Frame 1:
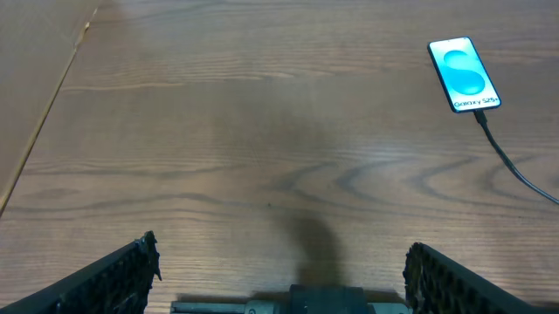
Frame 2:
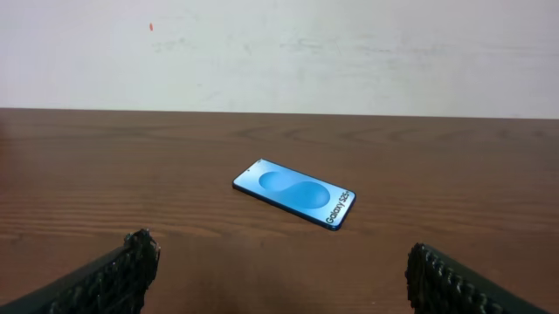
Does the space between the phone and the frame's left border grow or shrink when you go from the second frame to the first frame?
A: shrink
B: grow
B
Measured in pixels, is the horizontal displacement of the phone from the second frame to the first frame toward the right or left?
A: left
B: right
B
